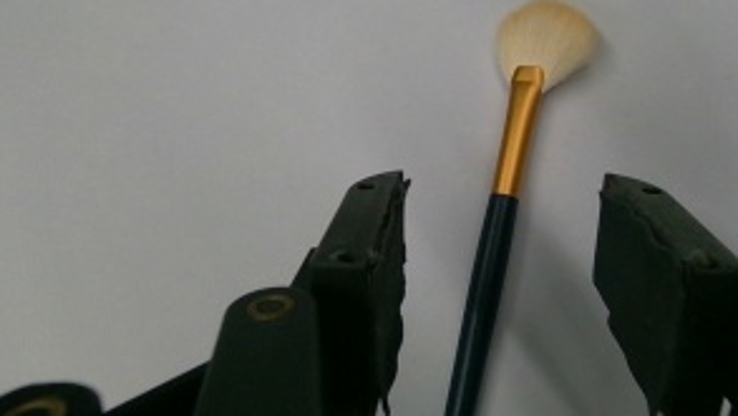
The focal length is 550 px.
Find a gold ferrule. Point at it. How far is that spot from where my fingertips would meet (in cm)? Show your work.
Where the fingertips would meet: pixel (491, 206), depth ≈ 11.2 cm
Gold ferrule: pixel (527, 79), depth ≈ 14.4 cm
Forward = object depth − fingertip depth = 14.4 − 11.2 = 3.2 cm
Right of the fingertips ≈ 1.2 cm
Down from the fingertips ≈ -3.1 cm
Distance = √(forward² + right² + down²) = √(3.2² + 1.2² + (-3.1)²) = 4.6 cm
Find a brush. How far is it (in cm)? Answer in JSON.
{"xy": [547, 34], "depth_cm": 14.5}
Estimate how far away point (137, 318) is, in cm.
15.1
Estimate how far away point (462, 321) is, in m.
0.136
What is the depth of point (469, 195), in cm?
14.4
